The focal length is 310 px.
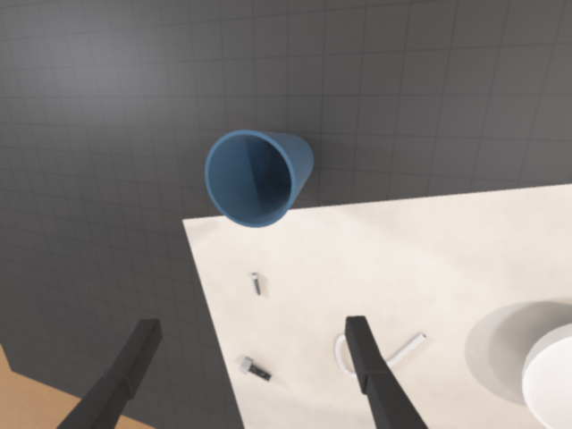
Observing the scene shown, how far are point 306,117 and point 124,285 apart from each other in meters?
0.374

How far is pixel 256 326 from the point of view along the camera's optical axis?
408 millimetres

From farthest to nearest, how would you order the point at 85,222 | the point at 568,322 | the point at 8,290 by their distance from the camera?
the point at 8,290
the point at 85,222
the point at 568,322

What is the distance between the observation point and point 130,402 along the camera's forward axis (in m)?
0.573

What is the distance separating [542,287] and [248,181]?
11.19 inches

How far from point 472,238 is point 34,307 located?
71.9 centimetres

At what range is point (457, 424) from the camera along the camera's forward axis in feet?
1.167

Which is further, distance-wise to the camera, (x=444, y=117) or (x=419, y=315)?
(x=419, y=315)

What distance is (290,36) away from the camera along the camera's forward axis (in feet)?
0.921

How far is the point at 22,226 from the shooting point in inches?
19.95

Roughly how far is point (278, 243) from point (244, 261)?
5.5 cm

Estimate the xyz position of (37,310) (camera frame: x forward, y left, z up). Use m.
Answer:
(0.576, 0.464, -0.179)

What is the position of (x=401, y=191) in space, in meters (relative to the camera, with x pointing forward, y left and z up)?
(0.293, -0.110, 0.022)

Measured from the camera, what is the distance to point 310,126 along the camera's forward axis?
301mm

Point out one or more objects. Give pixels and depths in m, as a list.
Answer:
- bolt [256, 282]: 0.377 m
- cup [256, 175]: 0.305 m

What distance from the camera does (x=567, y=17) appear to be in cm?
21.8

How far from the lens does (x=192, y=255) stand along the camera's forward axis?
40.5 cm

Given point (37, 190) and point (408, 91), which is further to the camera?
point (37, 190)
